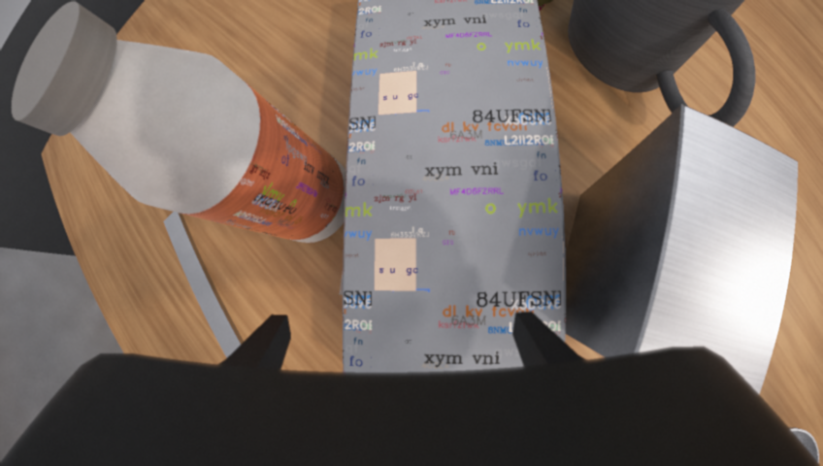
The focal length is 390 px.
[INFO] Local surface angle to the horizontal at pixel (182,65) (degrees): 69
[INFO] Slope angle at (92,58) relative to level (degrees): 90
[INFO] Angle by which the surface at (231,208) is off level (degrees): 90
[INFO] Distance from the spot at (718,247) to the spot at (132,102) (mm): 143
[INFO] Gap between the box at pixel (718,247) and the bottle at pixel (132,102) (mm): 114
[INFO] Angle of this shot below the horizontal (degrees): 78
